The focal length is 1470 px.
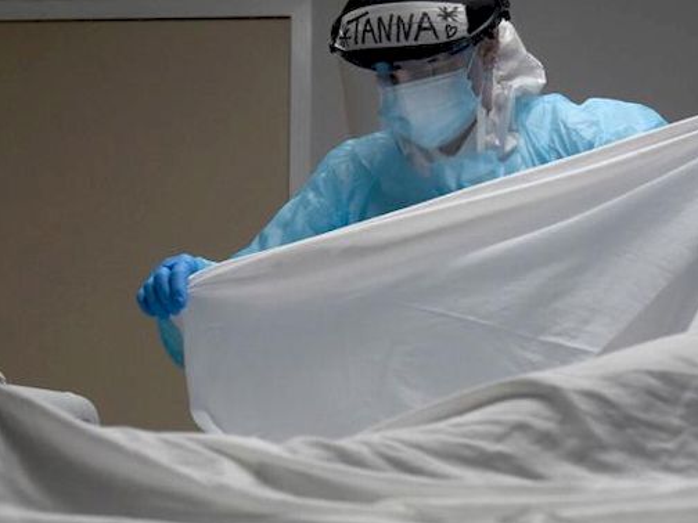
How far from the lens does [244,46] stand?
10.3 feet

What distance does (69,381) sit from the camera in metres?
3.05

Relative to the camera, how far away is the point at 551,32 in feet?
10.2

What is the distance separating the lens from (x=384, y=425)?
3.08 ft

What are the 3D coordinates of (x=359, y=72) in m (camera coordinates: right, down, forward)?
(0.02, -0.30, 2.38)

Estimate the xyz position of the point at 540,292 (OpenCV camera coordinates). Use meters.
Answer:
(0.24, 0.04, 1.90)

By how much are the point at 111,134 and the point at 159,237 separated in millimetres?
251

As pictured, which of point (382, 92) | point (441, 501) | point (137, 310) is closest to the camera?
point (441, 501)

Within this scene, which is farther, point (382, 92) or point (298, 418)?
point (382, 92)

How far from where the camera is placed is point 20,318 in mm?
3069

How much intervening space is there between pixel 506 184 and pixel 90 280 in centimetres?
140

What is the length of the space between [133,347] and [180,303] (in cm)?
109

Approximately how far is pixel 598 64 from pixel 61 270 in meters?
1.21

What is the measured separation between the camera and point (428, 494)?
849 mm

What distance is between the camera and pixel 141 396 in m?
3.03

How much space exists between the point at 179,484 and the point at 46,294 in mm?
2306

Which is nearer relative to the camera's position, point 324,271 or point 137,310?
point 324,271

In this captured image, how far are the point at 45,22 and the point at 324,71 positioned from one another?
622mm

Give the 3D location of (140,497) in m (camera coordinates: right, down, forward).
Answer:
(-0.12, 0.14, 0.84)

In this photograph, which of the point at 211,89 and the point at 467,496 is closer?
the point at 467,496

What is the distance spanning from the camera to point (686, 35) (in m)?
3.11

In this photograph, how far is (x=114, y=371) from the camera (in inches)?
120

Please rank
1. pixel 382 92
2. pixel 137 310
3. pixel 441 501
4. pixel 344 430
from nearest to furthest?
pixel 441 501
pixel 344 430
pixel 382 92
pixel 137 310
